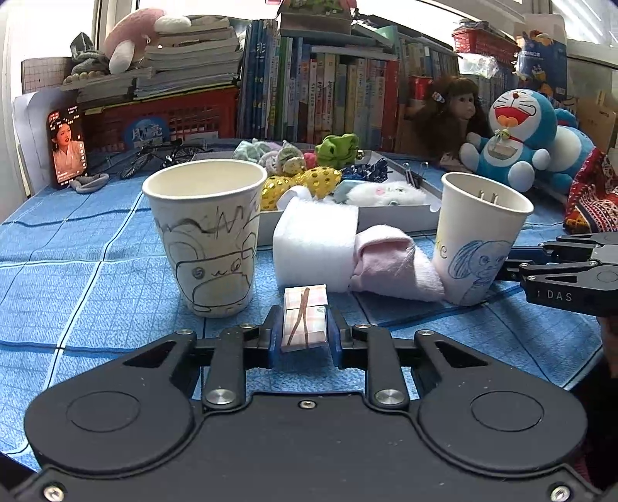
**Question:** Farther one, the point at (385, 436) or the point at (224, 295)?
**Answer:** the point at (224, 295)

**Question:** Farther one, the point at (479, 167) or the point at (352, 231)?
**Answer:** the point at (479, 167)

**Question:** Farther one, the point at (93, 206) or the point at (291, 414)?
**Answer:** the point at (93, 206)

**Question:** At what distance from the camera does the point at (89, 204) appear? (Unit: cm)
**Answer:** 31.9 cm

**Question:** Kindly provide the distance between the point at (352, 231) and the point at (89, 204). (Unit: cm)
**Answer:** 36.2 cm

